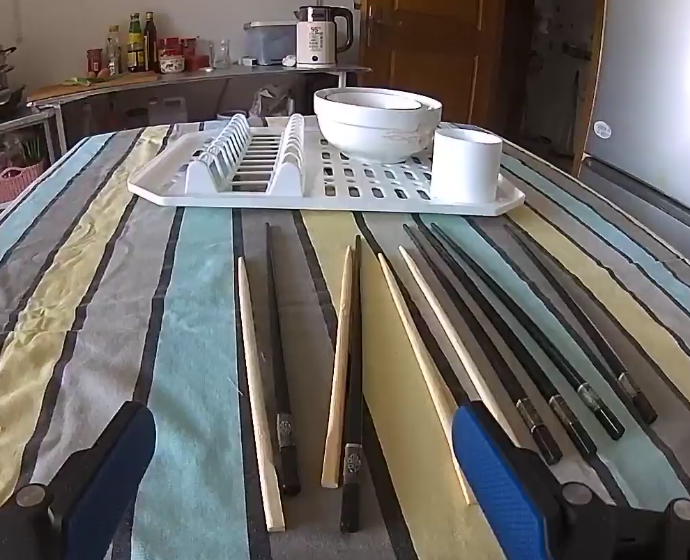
<question>How much further from the lens than point (608, 344) is point (438, 18) (feet)? Format: JSON</question>
<answer>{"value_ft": 4.4}</answer>
<question>From the camera's point of view, is point (651, 260) or point (192, 97) farther away? Format: JSON</question>
<answer>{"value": "point (192, 97)"}</answer>
<question>I need to know: is point (516, 61) nearer the camera than point (461, 91) is? Format: JSON</question>
<answer>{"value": false}</answer>
<question>How far back from the lens is point (39, 347) (feet)? Format: JSON</question>
<answer>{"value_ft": 0.7}</answer>
<question>Not the pixel distance, the real one: how far is point (651, 260) from point (516, 61) (feet)? Format: JSON</question>
<answer>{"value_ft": 10.8}</answer>
